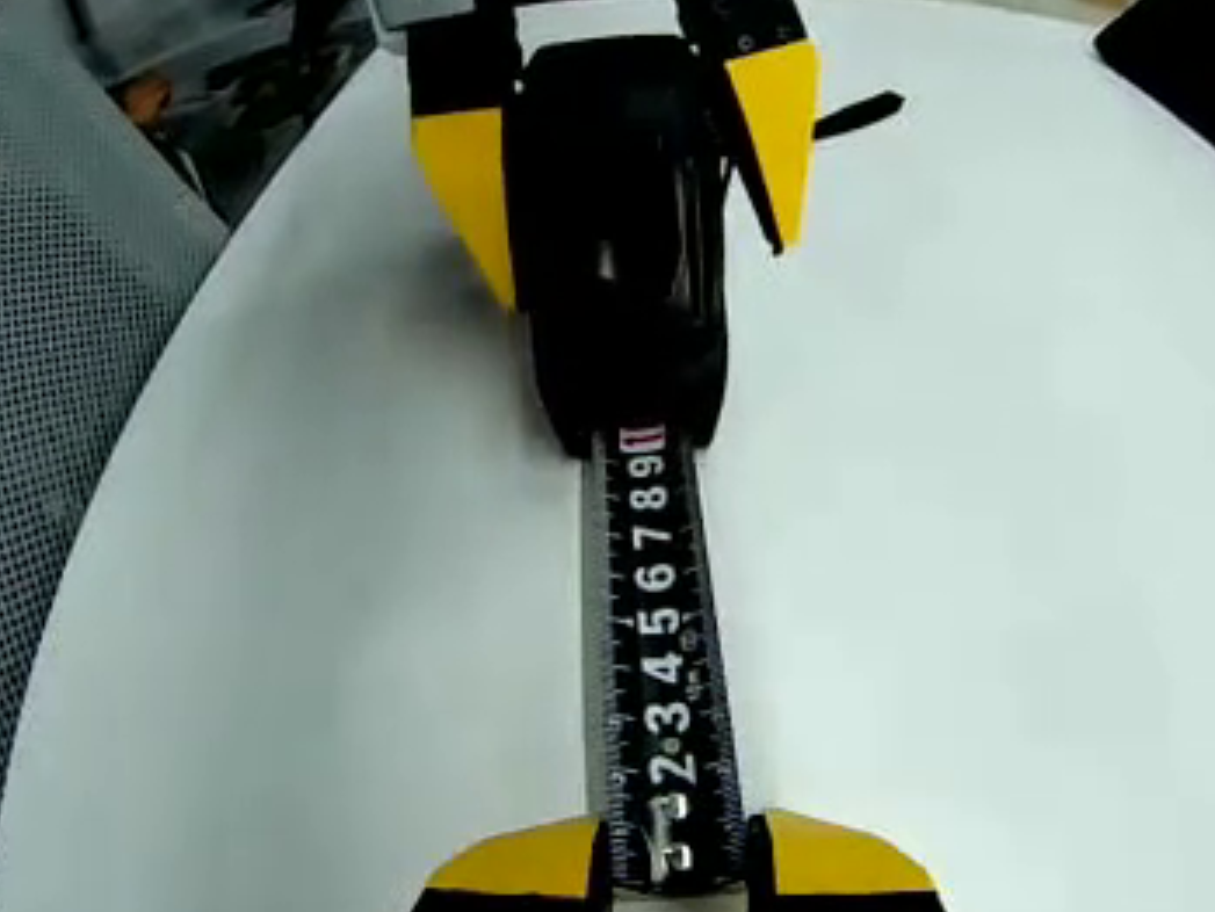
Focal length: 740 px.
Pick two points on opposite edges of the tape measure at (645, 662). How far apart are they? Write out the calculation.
Actual span ≈ 2.2 cm
Edges: (602, 668), (719, 653)
Span in the image = √((719 − 602)² + (668 − 653)²) = 118 px
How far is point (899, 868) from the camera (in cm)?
8.1
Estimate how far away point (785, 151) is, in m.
0.155
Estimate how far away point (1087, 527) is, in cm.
16.2
